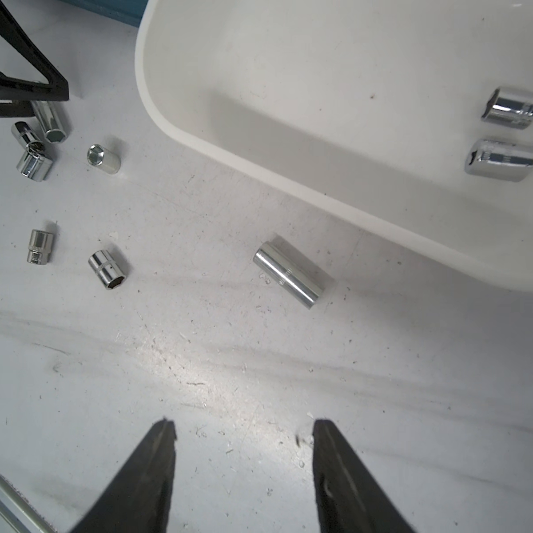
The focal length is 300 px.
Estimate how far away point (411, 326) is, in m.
0.183
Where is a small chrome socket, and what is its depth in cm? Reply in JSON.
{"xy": [102, 263], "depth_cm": 22.8}
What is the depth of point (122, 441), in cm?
23.2
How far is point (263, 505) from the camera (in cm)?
20.2
